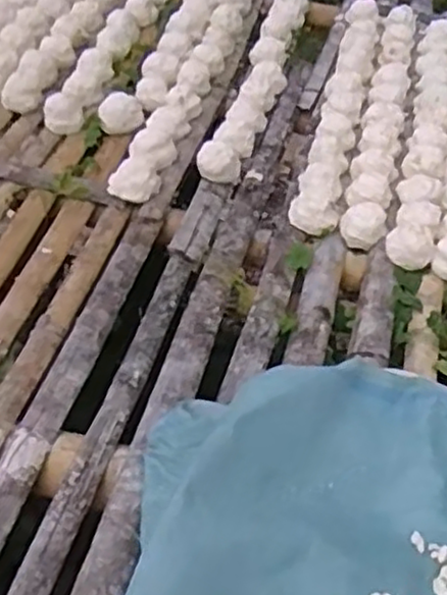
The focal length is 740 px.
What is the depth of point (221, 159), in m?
1.202
